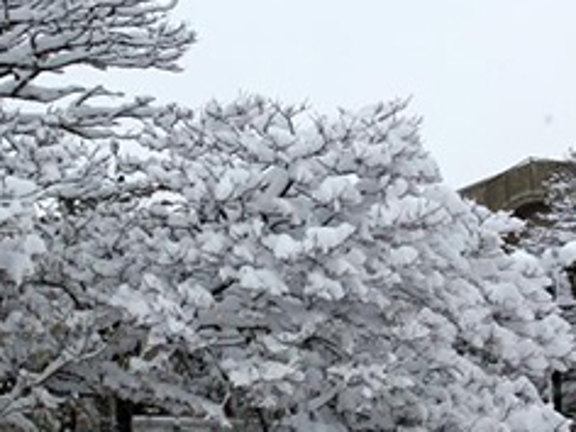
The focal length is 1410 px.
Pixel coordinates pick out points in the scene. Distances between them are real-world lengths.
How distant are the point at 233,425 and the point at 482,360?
251 cm

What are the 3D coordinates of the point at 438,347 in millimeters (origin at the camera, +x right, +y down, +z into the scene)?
(1180, 1036, 11067)

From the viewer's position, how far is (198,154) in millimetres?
11608

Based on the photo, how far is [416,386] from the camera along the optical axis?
11.0 meters

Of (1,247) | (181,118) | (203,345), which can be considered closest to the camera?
(1,247)

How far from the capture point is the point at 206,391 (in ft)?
38.2

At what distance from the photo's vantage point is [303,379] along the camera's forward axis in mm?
10504

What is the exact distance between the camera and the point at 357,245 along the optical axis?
34.8 feet

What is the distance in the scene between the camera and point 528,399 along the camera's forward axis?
43.4 ft

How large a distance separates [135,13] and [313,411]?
6259 millimetres

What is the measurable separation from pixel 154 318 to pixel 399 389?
206 cm

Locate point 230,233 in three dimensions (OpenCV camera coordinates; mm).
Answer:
(-428, 129, 10564)

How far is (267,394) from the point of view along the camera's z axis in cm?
1050

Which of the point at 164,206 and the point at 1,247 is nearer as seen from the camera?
the point at 1,247

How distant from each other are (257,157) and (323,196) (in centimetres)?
83

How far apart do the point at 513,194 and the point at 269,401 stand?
54.0m

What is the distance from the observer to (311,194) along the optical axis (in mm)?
10900

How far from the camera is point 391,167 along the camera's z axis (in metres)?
11.2

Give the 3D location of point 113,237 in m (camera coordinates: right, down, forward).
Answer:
(-1.37, 0.17, 11.10)

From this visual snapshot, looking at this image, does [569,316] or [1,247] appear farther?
[569,316]

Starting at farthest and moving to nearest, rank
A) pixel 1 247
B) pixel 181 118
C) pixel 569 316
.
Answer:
pixel 569 316 → pixel 181 118 → pixel 1 247

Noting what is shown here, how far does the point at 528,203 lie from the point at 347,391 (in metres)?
52.7
